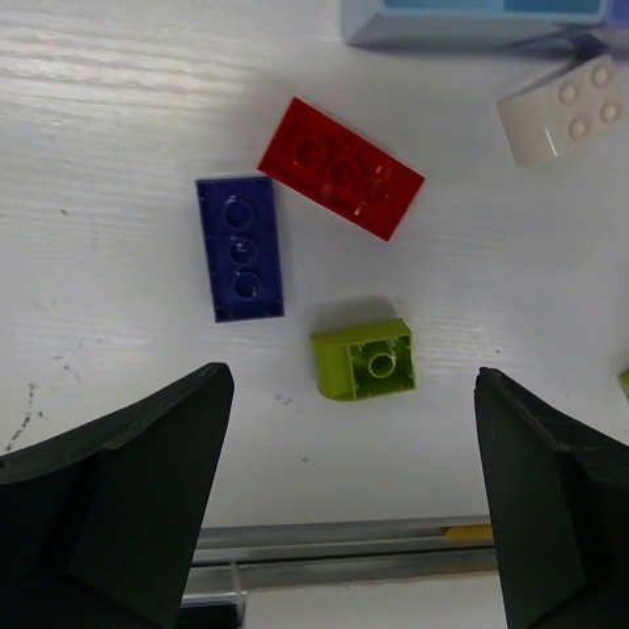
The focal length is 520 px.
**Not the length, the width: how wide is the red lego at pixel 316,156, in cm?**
Around 3.1 centimetres across.

